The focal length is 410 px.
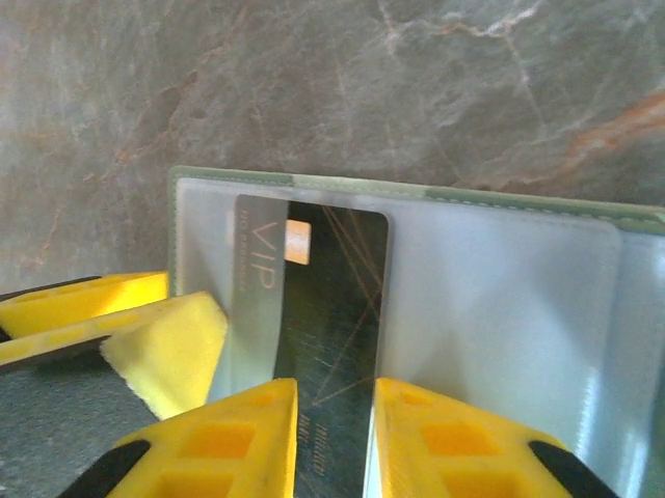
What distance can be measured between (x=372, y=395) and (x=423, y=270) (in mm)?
35

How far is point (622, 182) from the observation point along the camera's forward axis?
71mm

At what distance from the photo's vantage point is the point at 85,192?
22.3 centimetres

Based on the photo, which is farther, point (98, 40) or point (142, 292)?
point (98, 40)

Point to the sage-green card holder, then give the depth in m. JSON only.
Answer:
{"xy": [499, 199], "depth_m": 0.083}

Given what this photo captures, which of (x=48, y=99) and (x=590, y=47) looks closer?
(x=590, y=47)

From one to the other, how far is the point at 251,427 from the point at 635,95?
0.087 metres

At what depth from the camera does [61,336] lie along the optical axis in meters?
0.104

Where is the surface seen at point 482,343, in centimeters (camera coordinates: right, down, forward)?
(2.9, 2.0, 8.1)

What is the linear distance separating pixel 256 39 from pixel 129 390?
10.7 centimetres

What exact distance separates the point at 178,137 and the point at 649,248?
0.154 meters

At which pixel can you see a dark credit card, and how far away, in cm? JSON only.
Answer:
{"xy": [333, 301], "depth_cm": 10.3}

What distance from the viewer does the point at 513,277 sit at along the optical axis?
0.077 m

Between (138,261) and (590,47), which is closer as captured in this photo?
(590,47)

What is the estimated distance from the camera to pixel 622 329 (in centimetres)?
6.7

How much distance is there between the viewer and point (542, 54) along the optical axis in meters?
0.077

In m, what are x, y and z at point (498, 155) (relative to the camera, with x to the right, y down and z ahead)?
(0.033, -0.019, 0.084)

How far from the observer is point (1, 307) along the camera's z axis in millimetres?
134

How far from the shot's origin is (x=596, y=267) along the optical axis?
0.227 ft
